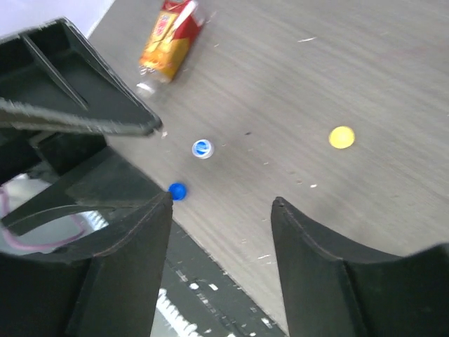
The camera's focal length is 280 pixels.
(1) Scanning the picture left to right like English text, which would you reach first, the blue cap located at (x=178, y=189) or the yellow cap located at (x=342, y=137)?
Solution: The blue cap
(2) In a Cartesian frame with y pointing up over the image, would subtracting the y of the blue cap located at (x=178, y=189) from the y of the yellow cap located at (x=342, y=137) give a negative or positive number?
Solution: Positive
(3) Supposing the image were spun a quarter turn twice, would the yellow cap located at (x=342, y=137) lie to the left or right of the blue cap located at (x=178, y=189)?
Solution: Left
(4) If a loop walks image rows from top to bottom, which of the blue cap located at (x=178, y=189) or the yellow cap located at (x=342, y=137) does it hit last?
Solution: The blue cap
